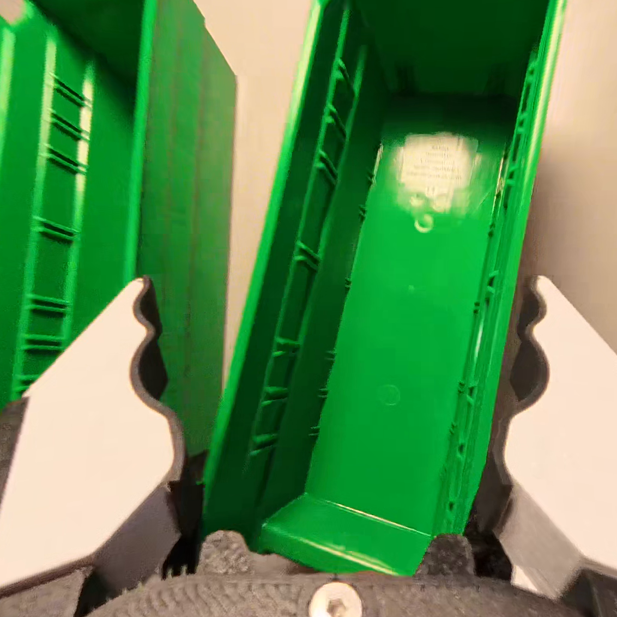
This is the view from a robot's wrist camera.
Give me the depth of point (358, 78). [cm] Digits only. 22.6
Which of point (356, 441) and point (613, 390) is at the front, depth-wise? point (613, 390)
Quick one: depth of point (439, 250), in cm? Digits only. 24.5
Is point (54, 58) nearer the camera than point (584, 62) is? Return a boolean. false
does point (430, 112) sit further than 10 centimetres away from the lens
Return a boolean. true
